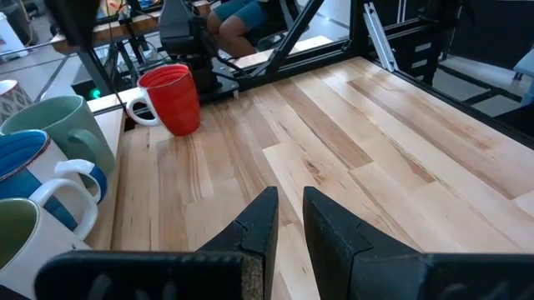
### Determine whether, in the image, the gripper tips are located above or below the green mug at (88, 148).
The gripper tips appear below the green mug at (88, 148) in the image.

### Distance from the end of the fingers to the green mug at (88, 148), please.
It's 11.5 inches.

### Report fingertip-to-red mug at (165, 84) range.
Something like 16.6 inches.

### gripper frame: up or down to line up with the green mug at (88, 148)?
Move the gripper down.

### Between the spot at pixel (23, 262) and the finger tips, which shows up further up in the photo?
In the photo, the finger tips appear further up.

